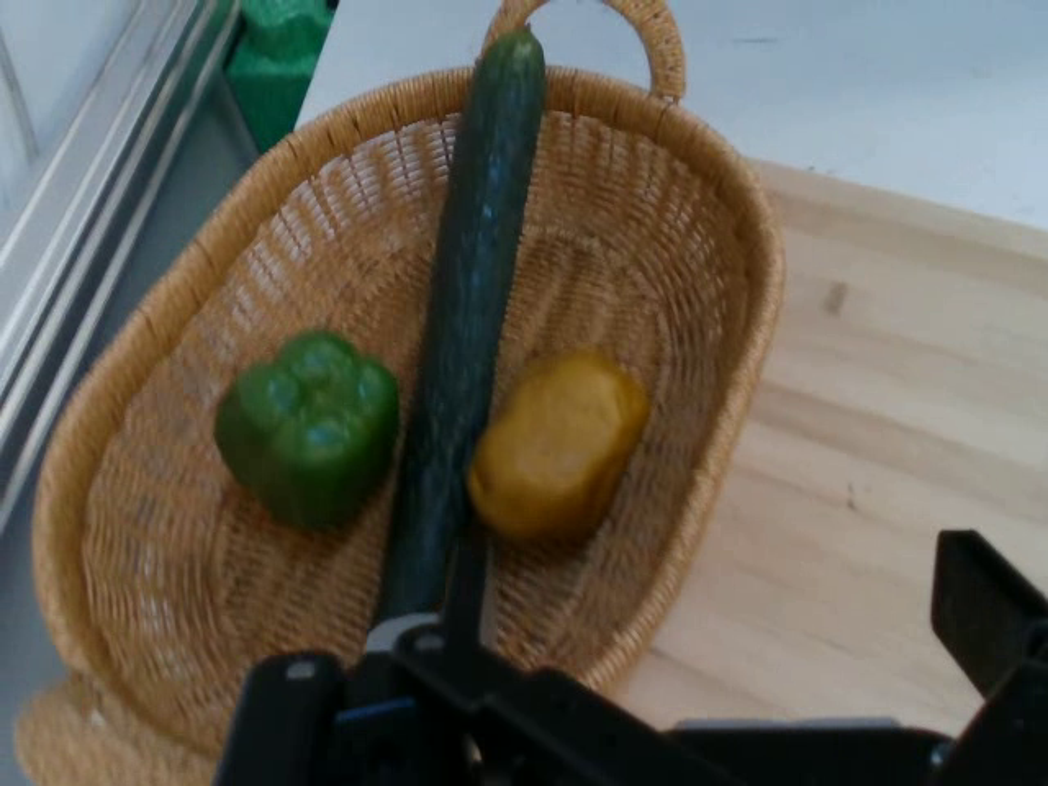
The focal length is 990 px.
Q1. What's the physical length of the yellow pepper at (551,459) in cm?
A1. around 8.7 centimeters

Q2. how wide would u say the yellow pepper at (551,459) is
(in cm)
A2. 5.7 centimeters, roughly.

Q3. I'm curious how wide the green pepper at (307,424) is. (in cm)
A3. Around 7.3 centimeters across.

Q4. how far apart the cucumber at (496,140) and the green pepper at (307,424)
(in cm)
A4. 16.7 centimeters or so.

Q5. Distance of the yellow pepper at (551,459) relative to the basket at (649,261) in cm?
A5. That's roughly 15.6 centimeters.

